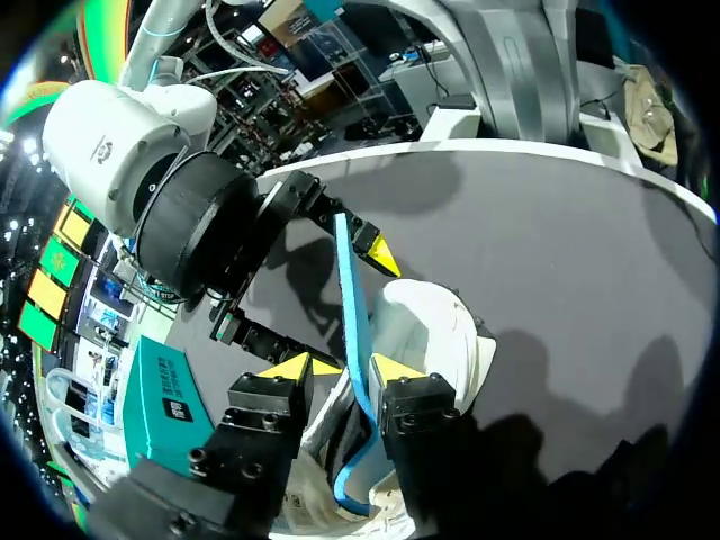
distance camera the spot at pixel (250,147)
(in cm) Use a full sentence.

The spot at pixel (250,147) is at a depth of 204.8 cm.

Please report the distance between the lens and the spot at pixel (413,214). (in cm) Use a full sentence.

The spot at pixel (413,214) is at a depth of 30.6 cm.

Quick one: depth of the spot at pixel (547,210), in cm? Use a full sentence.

From where the picture was taken, the spot at pixel (547,210) is about 19.7 cm away.

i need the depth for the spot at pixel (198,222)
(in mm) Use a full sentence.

In camera coordinates, the spot at pixel (198,222) has a depth of 74 mm.

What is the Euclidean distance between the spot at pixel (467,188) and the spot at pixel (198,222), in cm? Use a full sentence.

Measured point to point, the spot at pixel (467,188) and the spot at pixel (198,222) are 30.5 cm apart.

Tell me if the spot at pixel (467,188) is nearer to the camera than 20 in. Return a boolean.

true

